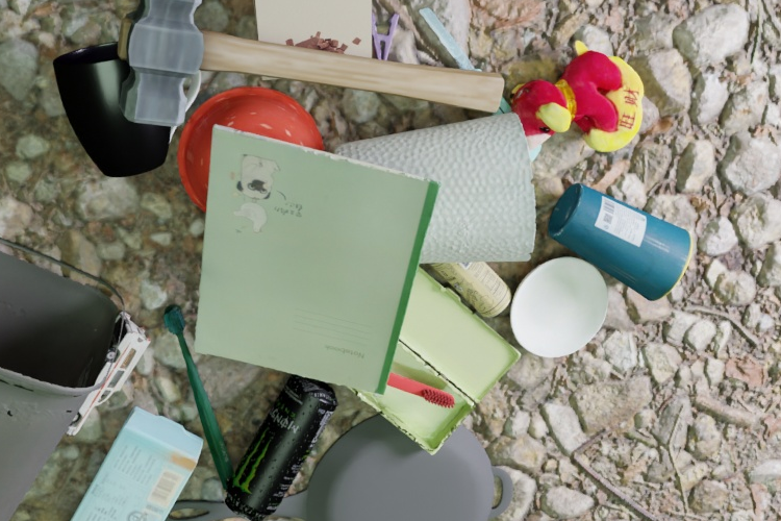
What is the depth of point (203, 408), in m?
0.88
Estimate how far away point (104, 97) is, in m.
0.76
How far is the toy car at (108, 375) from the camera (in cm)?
86.4
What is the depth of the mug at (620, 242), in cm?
91.5
